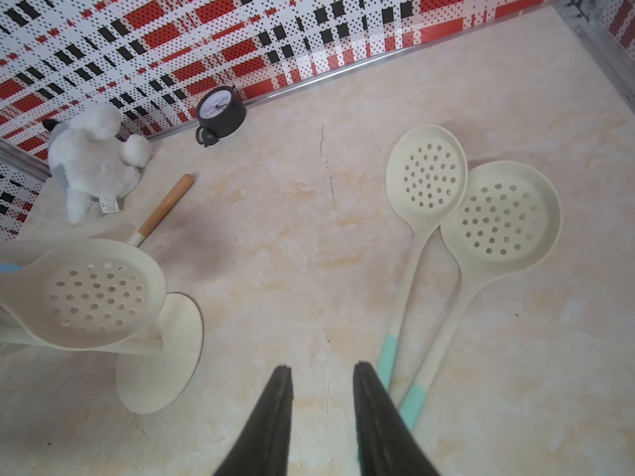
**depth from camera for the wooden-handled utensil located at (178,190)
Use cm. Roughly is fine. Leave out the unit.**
48

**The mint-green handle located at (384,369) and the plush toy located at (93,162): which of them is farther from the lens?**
plush toy

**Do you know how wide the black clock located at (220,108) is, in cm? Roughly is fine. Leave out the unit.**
9

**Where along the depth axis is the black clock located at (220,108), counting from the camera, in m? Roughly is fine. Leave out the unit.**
0.51

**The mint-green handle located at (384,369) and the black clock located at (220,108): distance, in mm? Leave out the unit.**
498

